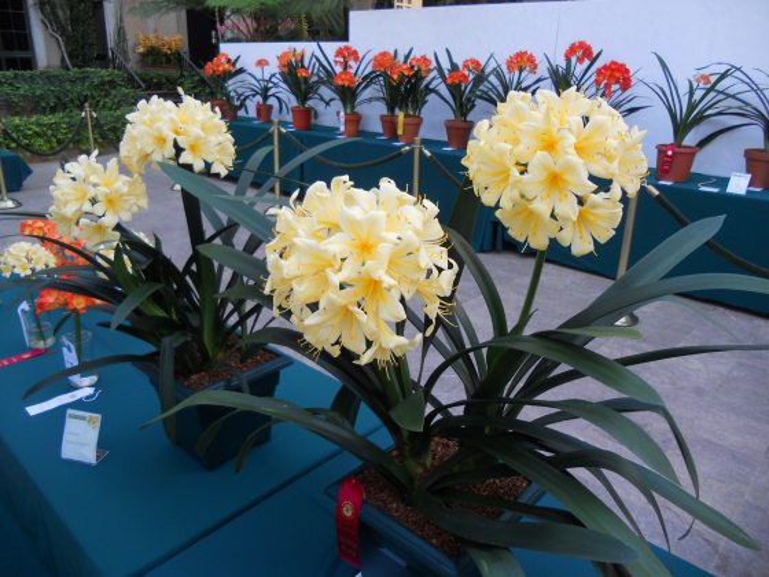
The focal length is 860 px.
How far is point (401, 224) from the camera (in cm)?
112.3
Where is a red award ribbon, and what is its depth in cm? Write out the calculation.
Pixel: (349, 521)
Edge pixels: (348, 562), (350, 477)
Span in pixels = √((350 − 348)² + (562 − 477)²) = 85 px
True span ≈ 13.0 cm
Depth = focal length × true span ÷ span in pixels = 860 × 13.0 ÷ 85 = 131.5 cm
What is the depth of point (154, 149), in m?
1.589
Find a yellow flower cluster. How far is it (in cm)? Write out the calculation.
Pixel: (357, 267)
Edge pixels: (267, 257), (455, 276)
Span in pixels = √((455 − 267)² + (276 − 257)²) = 189 px
True span ≈ 24.5 cm
Depth = focal length × true span ÷ span in pixels = 860 × 24.5 ÷ 189 = 111.5 cm
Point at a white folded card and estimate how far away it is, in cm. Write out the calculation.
Pixel: (59, 400)
Edge pixels: (26, 411), (94, 389)
Span in pixels = √((94 − 26)² + (411 − 389)²) = 71 px
True span ≈ 14.8 cm
Depth = focal length × true span ÷ span in pixels = 860 × 14.8 ÷ 71 = 179.3 cm
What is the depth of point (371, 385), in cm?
136.1
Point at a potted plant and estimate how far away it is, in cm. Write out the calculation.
Pixel: (159, 282)
Edge pixels: (129, 114), (220, 463)
Span in pixels = √((220 − 129)² + (463 − 114)²) = 361 px
True span ≈ 69.3 cm
Depth = focal length × true span ÷ span in pixels = 860 × 69.3 ÷ 361 = 165.1 cm
